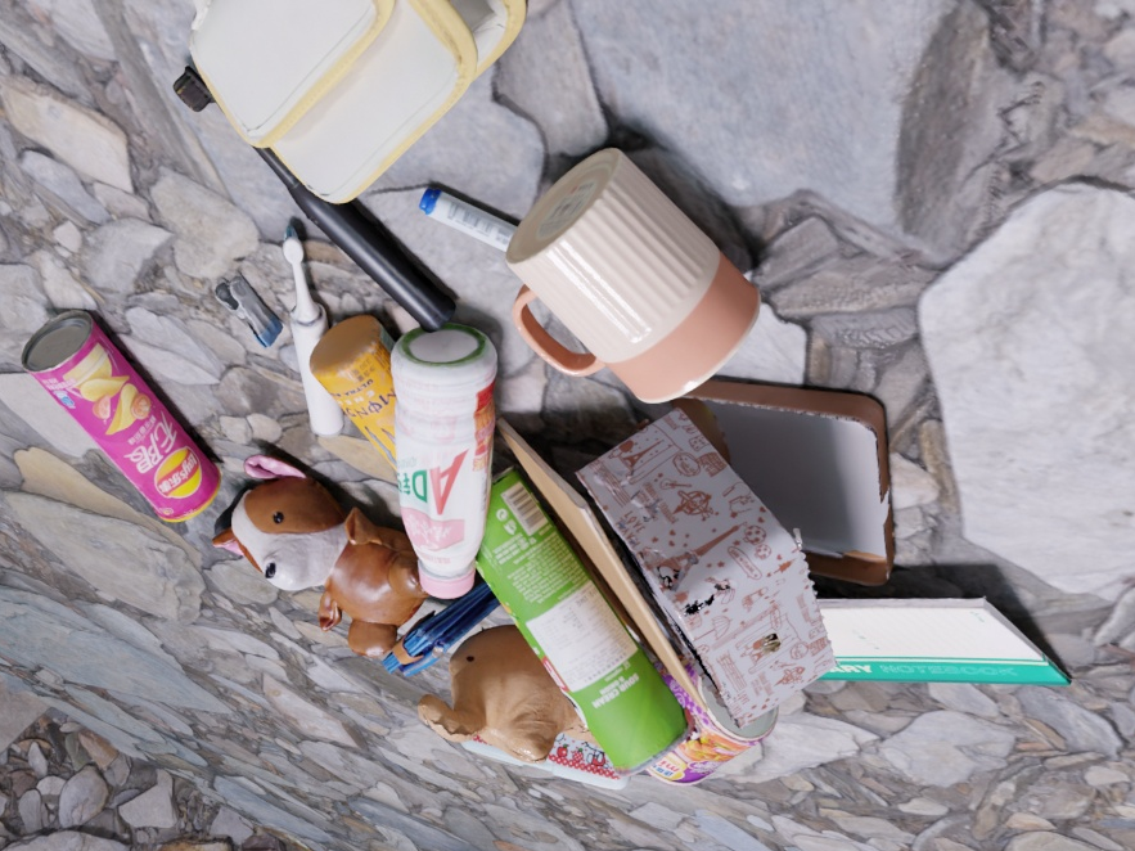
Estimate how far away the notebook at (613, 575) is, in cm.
83.0
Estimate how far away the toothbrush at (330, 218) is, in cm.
70.3
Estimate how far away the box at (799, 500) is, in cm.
73.4
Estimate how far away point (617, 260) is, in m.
0.570
